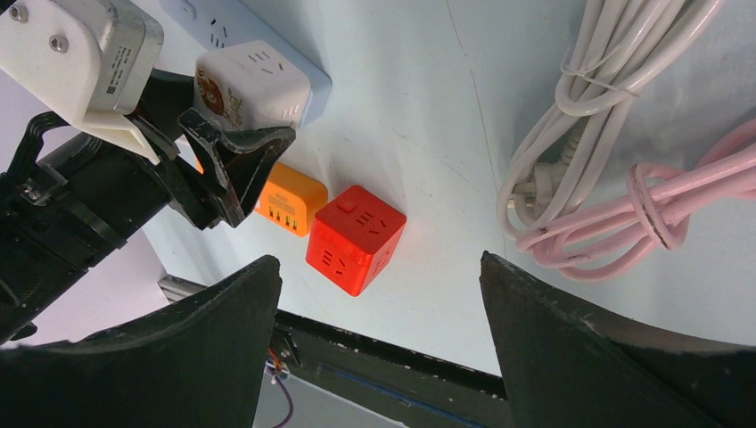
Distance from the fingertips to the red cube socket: 6.3 inches.
